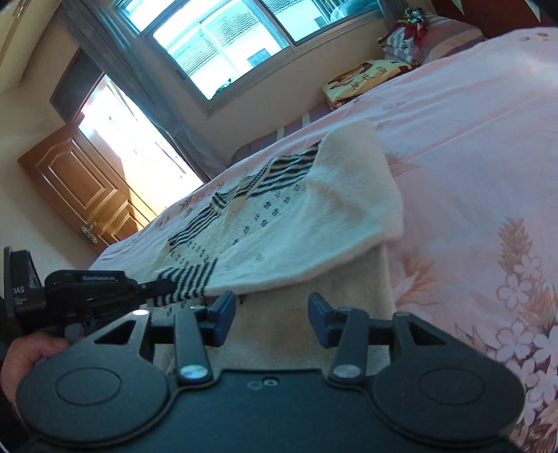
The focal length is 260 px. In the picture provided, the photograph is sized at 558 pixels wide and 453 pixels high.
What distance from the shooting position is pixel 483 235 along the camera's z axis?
13.4cm

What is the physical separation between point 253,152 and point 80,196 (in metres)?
1.600

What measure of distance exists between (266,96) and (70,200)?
1860 mm

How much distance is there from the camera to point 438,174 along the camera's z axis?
0.651 ft

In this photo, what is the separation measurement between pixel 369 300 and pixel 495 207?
120 millimetres

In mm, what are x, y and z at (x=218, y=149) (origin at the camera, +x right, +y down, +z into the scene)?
(-447, -717, 2020)

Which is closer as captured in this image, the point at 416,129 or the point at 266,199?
the point at 416,129

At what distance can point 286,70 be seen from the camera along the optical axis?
1576mm

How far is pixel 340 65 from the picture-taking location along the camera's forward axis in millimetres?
1494

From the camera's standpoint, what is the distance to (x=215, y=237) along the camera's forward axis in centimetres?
37.7

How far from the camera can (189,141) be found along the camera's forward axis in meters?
1.851

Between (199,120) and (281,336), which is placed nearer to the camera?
(281,336)

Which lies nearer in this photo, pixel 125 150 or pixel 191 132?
pixel 191 132

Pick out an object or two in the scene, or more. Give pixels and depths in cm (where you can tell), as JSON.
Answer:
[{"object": "striped cuff", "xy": [188, 282]}, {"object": "sweater", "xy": [296, 223]}, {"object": "wooden door", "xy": [77, 188], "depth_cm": 182.5}, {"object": "window", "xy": [226, 38]}, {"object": "pink floral bedsheet", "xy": [470, 157], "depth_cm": 18.1}]

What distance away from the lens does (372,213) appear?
17.0cm

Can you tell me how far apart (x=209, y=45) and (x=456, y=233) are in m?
2.188

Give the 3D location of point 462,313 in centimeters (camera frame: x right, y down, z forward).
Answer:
(11.2, 4.5, 11.8)

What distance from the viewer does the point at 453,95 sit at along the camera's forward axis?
10.14 inches
